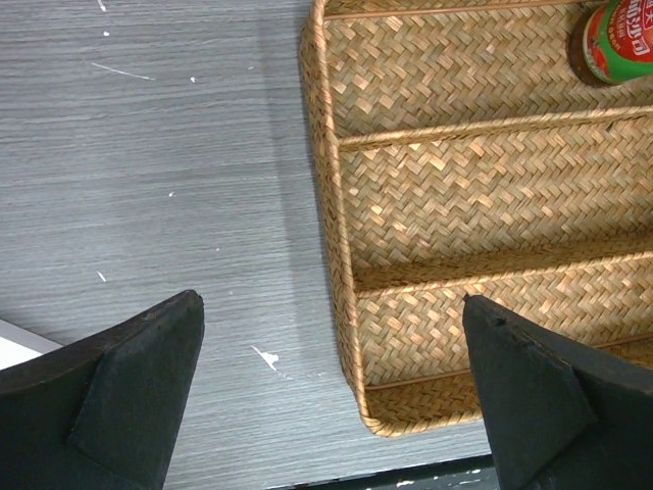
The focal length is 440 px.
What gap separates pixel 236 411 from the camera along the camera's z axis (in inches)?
12.20

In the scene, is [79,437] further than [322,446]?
No

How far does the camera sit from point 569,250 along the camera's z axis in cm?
29.4

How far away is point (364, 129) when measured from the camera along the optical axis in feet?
0.95

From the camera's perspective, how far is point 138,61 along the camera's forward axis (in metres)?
0.27

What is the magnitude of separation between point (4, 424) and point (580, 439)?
0.09 m

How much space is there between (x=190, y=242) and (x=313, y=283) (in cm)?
8.6

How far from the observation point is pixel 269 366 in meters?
0.31

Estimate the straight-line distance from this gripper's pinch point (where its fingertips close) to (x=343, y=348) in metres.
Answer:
0.14

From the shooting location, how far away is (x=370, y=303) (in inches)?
12.05

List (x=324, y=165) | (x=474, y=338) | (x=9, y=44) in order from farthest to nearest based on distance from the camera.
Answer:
(x=9, y=44), (x=324, y=165), (x=474, y=338)

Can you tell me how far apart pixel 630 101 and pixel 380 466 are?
0.32 metres

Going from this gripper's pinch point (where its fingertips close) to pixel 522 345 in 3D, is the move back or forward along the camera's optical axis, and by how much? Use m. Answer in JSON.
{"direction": "back", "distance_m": 0.050}

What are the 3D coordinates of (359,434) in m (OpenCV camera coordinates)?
(0.025, 0.139, 0.321)

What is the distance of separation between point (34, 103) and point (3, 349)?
15.0cm

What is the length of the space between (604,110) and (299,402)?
267 mm

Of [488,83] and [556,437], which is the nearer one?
[556,437]

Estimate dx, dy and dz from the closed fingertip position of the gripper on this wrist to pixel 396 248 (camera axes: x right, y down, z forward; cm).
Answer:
(4.6, -1.6, 15.4)

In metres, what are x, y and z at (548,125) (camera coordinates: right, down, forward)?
(0.137, -0.074, 0.266)

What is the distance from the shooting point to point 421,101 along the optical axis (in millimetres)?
291

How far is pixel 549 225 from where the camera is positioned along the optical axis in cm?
31.1

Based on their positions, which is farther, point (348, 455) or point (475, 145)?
point (348, 455)

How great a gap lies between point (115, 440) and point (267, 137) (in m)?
0.22

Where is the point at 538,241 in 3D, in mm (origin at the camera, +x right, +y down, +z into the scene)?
(152, -3, 311)

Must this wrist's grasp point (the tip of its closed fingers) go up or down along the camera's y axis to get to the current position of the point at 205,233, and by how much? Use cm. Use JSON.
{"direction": "up", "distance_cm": 2.6}

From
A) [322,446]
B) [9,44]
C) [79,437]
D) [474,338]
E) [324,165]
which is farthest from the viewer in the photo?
[322,446]

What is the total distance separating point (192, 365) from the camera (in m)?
0.14
